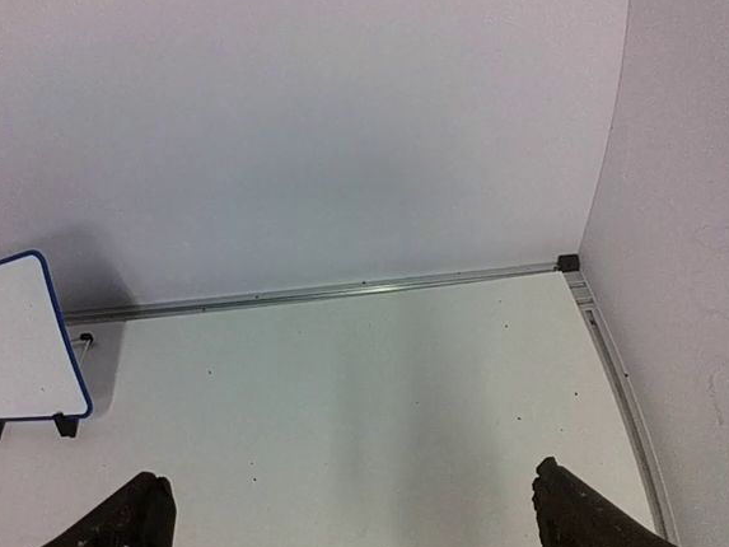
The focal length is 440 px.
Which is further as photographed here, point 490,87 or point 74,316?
point 74,316

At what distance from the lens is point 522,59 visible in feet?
1.28

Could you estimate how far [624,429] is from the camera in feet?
1.28

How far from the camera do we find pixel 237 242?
21.57 inches

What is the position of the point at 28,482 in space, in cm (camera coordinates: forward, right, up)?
(40.2, -43.0, -26.9)

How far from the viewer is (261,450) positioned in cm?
42.9

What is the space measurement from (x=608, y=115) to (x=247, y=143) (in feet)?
1.36

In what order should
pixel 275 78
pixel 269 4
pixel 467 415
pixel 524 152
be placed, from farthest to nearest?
pixel 524 152 > pixel 467 415 > pixel 275 78 > pixel 269 4

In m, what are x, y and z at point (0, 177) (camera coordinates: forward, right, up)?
(0.443, -0.493, 0.134)

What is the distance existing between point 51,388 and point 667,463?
700 mm

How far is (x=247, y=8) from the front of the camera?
1.143ft

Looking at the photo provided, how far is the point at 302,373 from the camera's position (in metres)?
0.49

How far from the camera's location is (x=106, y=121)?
0.41 meters

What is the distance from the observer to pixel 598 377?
0.44 meters

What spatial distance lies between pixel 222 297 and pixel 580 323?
48.9 cm

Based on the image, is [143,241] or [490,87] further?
[143,241]

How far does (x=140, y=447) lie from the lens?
43.9 centimetres

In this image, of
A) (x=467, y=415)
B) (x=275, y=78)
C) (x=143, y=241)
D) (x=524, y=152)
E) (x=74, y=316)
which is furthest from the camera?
(x=74, y=316)

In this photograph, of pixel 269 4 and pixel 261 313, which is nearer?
pixel 269 4

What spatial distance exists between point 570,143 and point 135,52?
0.49m

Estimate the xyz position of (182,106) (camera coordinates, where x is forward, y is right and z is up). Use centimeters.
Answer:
(41.4, -19.1, 17.8)

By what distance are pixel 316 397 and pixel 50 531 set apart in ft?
1.22

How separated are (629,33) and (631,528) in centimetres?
48.3
